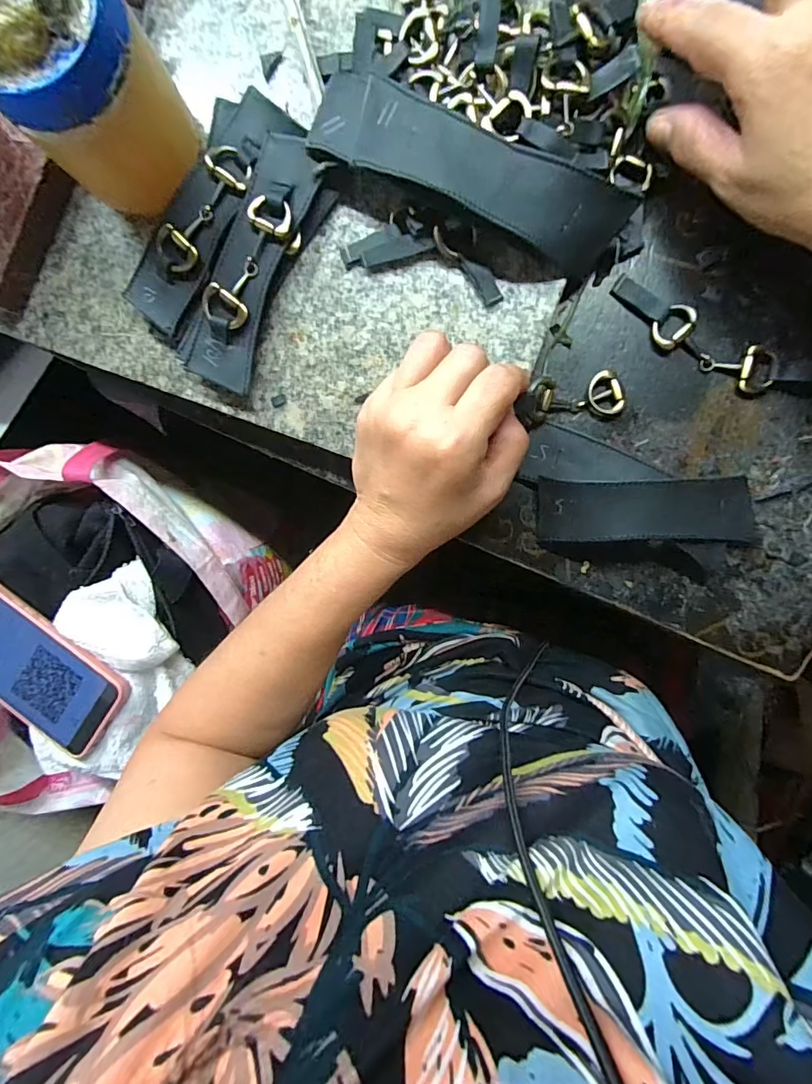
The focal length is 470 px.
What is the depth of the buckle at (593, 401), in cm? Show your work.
Edge pixels: (516, 405), (625, 393)
Physical size ≈ 6.5 cm
Apparent size = √((625 − 516)² + (405 − 393)²) = 110 px
Distance = focal length × physical size / apparent size = 470 × 6.5 / 110 = 27.8 cm
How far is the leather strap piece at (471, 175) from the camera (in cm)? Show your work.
Edge pixels: (323, 97), (611, 245)
Physical size ≈ 17.0 cm
Apparent size = √((611 − 323)² + (245 − 97)²) = 324 px
Distance = focal length × physical size / apparent size = 470 × 17.0 / 324 = 24.7 cm
